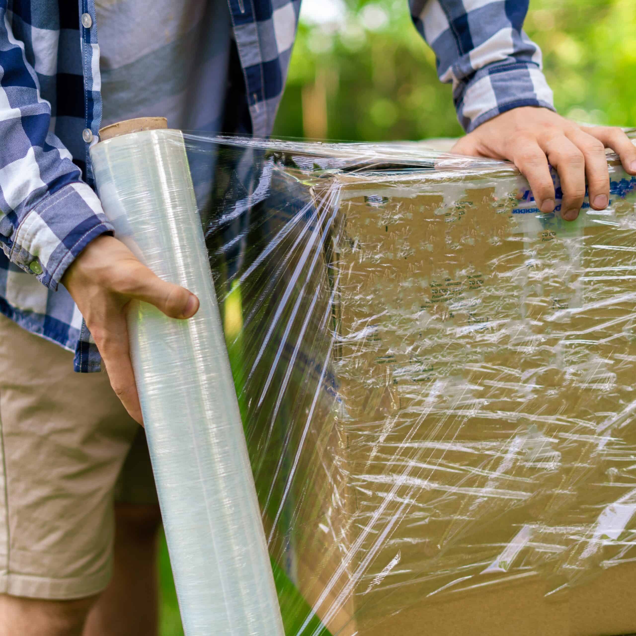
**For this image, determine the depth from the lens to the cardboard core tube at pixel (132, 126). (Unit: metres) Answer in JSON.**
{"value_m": 0.702}

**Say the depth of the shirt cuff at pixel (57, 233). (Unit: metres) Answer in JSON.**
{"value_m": 0.692}

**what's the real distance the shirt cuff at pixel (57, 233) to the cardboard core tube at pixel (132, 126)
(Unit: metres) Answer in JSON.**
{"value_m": 0.104}

